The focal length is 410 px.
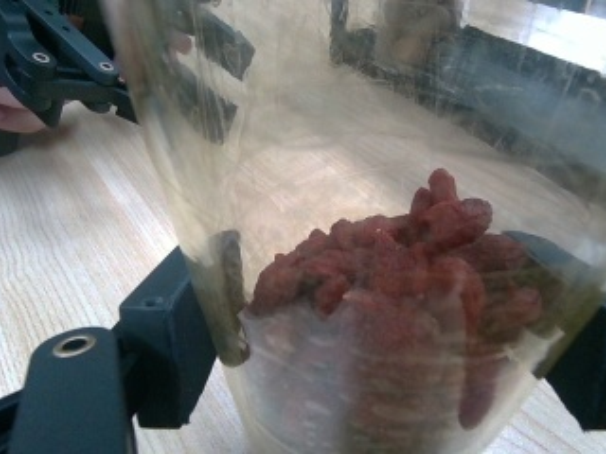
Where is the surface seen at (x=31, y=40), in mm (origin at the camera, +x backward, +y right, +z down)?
(-180, -114, -78)

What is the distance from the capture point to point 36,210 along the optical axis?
20.4 cm

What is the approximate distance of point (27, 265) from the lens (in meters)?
0.177

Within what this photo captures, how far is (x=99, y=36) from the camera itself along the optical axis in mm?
225

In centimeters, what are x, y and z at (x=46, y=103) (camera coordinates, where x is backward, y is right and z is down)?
(-19.4, -11.6, -5.6)

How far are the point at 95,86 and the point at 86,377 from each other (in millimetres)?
164

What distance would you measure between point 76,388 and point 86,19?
222 mm

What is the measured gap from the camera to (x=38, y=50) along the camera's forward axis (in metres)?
0.180

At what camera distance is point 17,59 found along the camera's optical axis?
0.179 m

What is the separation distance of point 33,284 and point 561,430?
19.4 centimetres

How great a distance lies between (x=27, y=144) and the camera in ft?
0.830

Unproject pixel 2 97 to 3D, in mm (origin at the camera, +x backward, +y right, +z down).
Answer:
(-219, -152, -66)

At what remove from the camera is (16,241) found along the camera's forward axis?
0.616 ft

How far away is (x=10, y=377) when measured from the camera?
0.466ft

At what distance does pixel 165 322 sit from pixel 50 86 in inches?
6.44

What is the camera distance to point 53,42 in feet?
0.622
